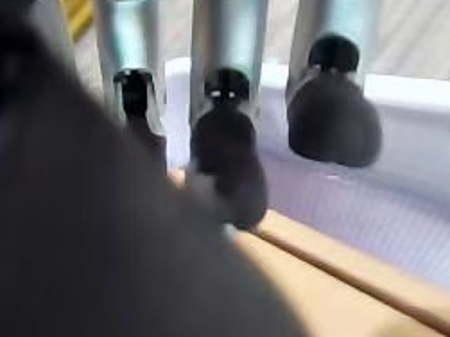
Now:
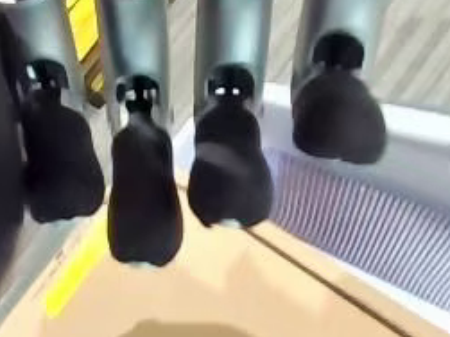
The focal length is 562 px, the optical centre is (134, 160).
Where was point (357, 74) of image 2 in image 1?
on the gripper
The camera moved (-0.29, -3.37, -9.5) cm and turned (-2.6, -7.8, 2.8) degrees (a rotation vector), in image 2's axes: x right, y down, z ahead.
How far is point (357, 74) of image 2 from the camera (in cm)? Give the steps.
Match in image 1: it moves with the camera, so can't triangulate
Depth by eye: about 11.7 cm
